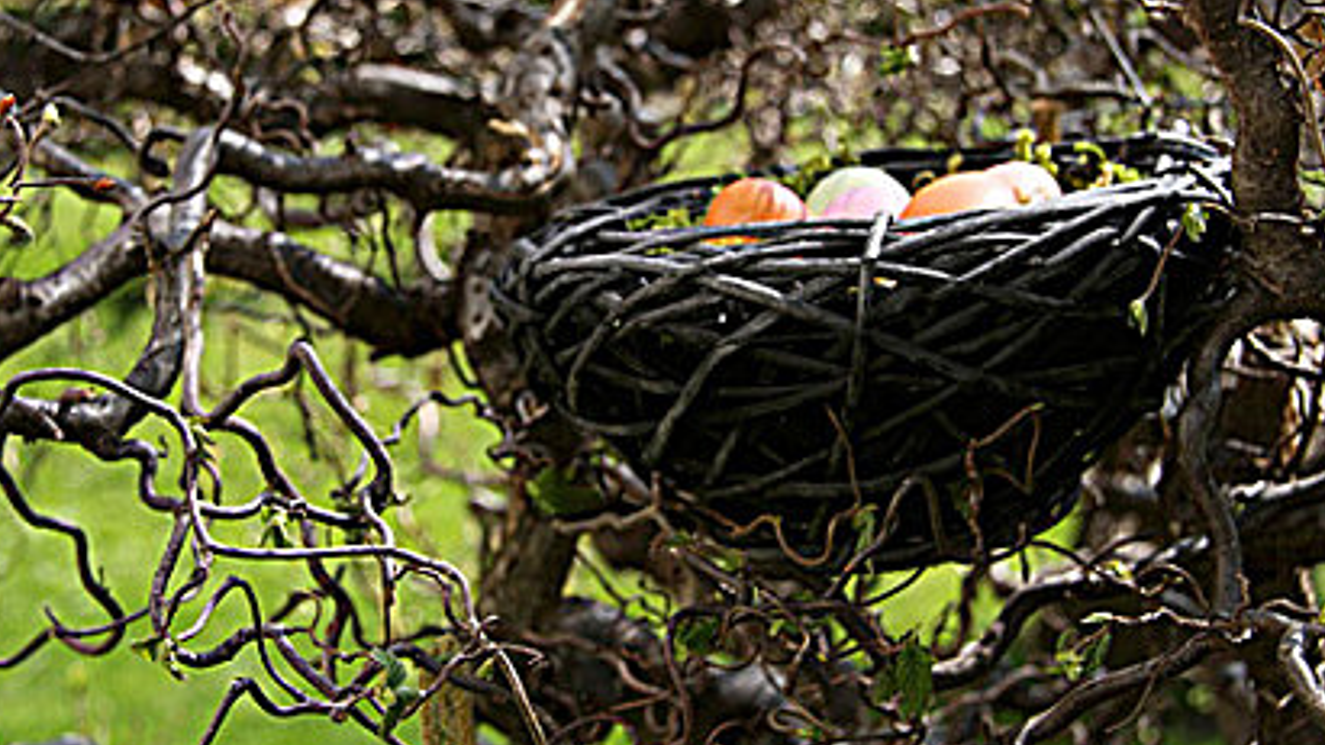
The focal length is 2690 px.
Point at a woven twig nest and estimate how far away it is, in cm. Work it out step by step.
Location: (878, 349)
Opposite edges: (536, 388), (1220, 298)
Size in pixels = √((1220 - 536)² + (388 - 298)²) = 690 px
Physical size ≈ 29.9 cm
Distance = focal length × physical size / size in pixels = 2690 × 29.9 / 690 = 116.6 cm
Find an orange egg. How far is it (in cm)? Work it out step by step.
Location: (962, 195)
Opposite edges: (907, 204), (1010, 188)
Size in pixels = √((1010 - 907)² + (204 - 188)²) = 104 px
Physical size ≈ 5.0 cm
Distance = focal length × physical size / size in pixels = 2690 × 5.0 / 104 = 129.3 cm
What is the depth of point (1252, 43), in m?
1.156
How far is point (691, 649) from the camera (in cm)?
125.6
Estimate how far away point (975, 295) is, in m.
1.127
